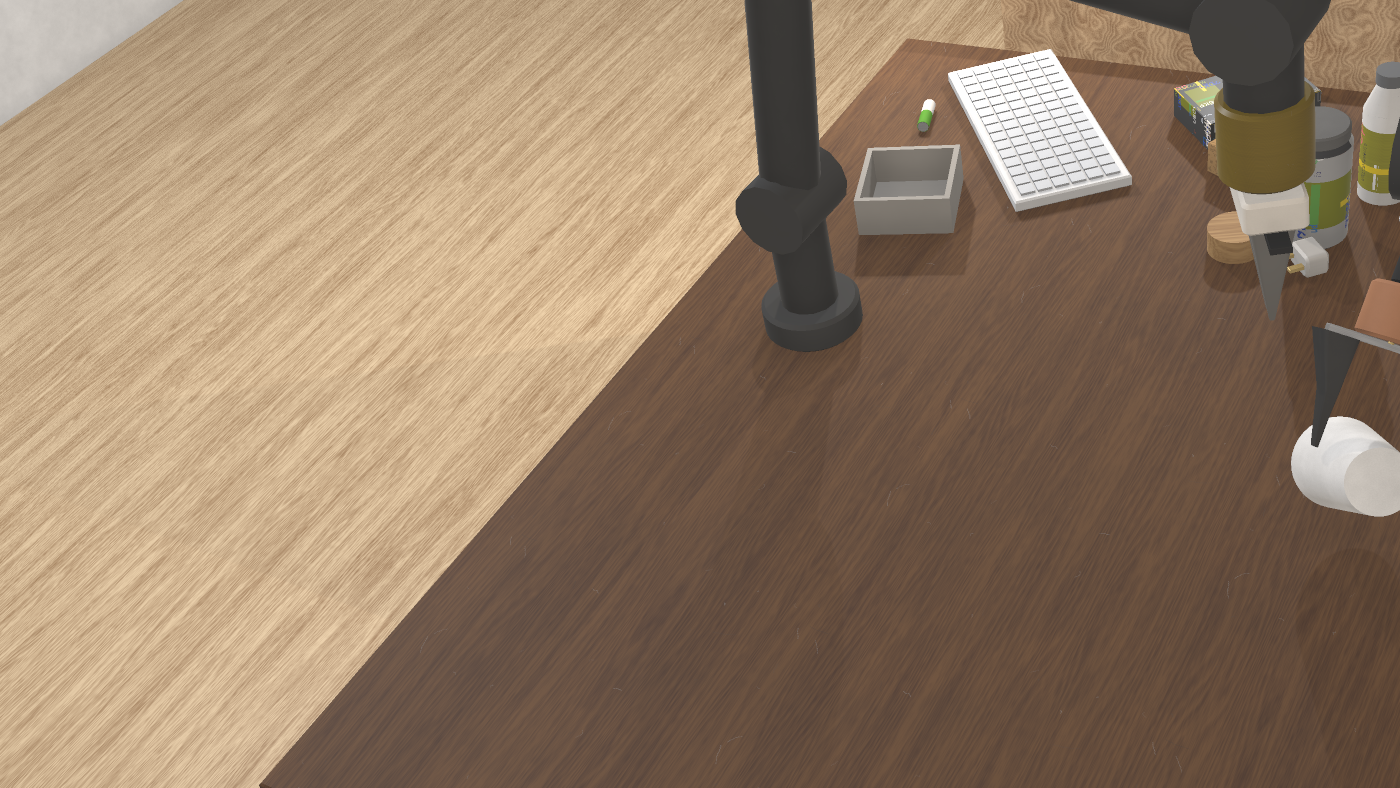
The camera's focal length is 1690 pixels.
how far apart the keyboard located at column 1037, row 131 and the charger located at column 1308, row 257
Answer in a sentence. Measured point to point, the keyboard located at column 1037, row 131 and the charger located at column 1308, row 257 are 0.38 m apart.
Next: the cup located at column 1348, row 469 or the tray located at column 909, row 190, which is closer to the camera? Answer in a sentence. From the camera's viewpoint, the closer of the cup located at column 1348, row 469 and the tray located at column 909, row 190 is the cup.
Please tell me the depth of the keyboard located at column 1037, row 131 as seen from the camera. Answer in a sentence. From the viewpoint of this photo, the keyboard located at column 1037, row 131 is 1.94 m away.
Checking: how far is the cup located at column 1348, row 469 from the surface at column 1263, row 379? Answer in a sentence. distance from the cup located at column 1348, row 469 to the surface at column 1263, row 379 is roughly 0.27 m
Which is the far one, the charger located at column 1308, row 257 or the surface at column 702, row 256? Answer in a sentence. Comparing how far the charger located at column 1308, row 257 and the surface at column 702, row 256 are from the camera, the farther is the surface at column 702, row 256.
